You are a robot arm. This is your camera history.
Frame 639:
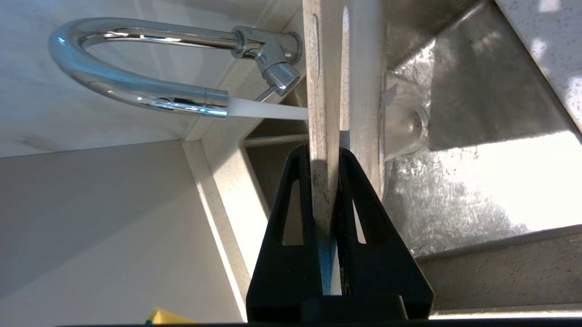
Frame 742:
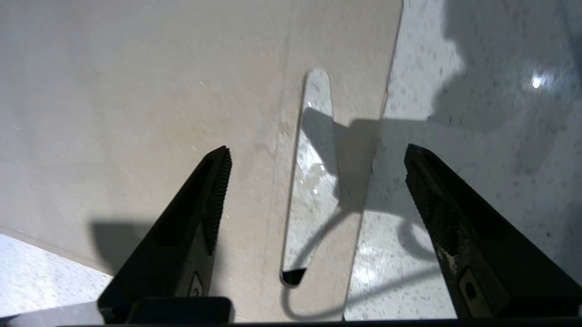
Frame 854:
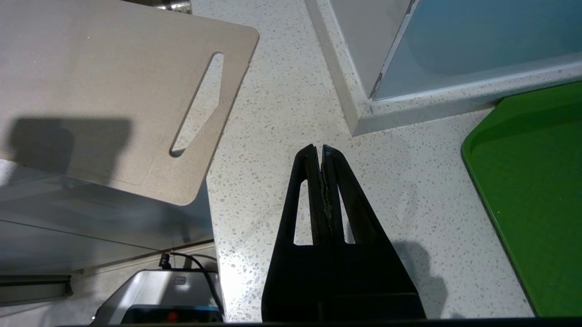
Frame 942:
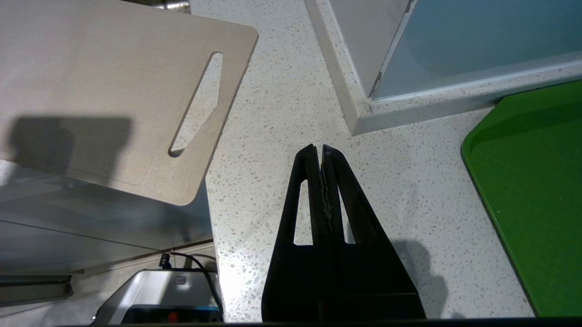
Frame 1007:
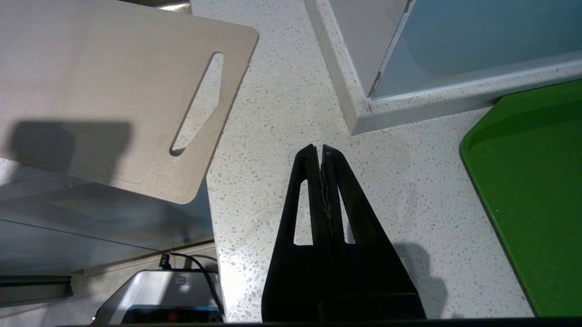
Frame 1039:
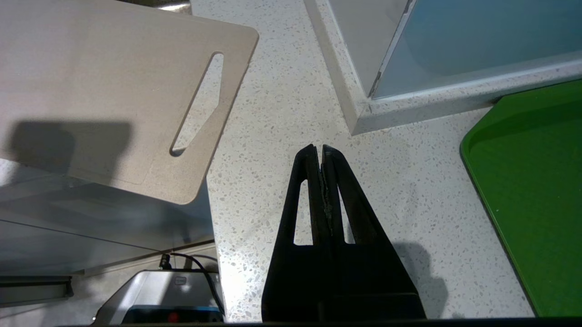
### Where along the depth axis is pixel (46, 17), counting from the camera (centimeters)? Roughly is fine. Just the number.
39

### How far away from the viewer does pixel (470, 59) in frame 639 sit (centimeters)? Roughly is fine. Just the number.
48

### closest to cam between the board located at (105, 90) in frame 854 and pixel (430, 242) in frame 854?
pixel (430, 242) in frame 854

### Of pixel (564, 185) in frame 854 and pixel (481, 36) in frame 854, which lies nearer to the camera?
pixel (481, 36) in frame 854

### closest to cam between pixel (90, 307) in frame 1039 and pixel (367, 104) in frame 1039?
pixel (367, 104) in frame 1039

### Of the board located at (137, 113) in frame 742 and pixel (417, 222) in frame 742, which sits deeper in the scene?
board located at (137, 113) in frame 742

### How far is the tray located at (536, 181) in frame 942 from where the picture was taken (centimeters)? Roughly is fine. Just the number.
30

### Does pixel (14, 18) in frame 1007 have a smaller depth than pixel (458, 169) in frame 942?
no

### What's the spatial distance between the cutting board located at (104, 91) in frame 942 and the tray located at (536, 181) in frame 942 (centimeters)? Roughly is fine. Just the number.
48

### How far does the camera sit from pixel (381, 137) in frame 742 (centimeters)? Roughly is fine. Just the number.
15

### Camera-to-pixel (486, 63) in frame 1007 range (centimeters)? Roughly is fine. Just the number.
26

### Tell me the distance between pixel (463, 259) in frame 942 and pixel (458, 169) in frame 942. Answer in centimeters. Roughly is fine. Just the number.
9

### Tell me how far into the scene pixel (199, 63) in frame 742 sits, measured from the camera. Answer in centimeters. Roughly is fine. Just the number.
18

